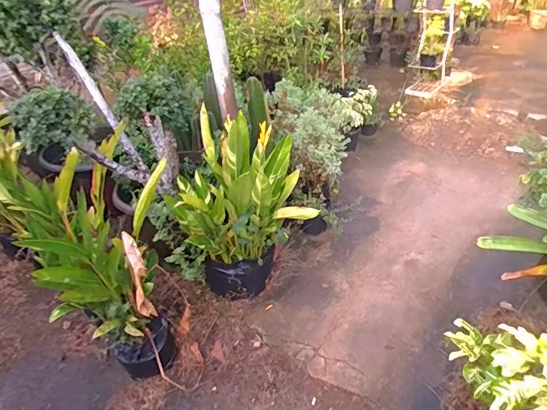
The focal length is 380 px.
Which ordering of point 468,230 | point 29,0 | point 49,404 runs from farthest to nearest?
point 468,230, point 49,404, point 29,0

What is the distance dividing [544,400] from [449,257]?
1256mm

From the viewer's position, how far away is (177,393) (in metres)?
1.678

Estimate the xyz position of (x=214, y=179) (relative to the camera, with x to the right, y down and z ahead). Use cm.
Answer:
(-33.4, -14.3, 216.2)

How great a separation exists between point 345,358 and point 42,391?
137.9cm

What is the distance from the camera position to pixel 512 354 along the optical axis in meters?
0.965

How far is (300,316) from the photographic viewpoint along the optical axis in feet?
6.142

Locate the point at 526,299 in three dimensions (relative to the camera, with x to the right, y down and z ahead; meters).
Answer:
(1.182, 0.442, 1.771)

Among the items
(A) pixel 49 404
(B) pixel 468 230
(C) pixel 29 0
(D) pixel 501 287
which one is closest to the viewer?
(C) pixel 29 0

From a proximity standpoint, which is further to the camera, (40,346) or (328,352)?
(40,346)

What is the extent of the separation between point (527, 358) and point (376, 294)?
965 millimetres

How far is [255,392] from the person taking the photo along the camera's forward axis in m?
1.627

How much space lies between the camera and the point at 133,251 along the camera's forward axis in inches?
49.27

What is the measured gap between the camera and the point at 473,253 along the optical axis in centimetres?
199.4

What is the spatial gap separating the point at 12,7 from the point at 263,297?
1.678 m

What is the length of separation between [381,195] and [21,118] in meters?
2.133

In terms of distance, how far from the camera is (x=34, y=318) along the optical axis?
6.832 feet

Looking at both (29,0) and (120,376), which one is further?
(120,376)

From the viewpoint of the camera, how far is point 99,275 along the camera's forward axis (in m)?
1.531

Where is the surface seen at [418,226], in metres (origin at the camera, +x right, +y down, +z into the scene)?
(0.894, 0.131, 2.338)

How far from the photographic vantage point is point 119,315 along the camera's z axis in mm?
1636

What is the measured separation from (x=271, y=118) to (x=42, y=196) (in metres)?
1.490

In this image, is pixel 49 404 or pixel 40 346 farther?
pixel 40 346
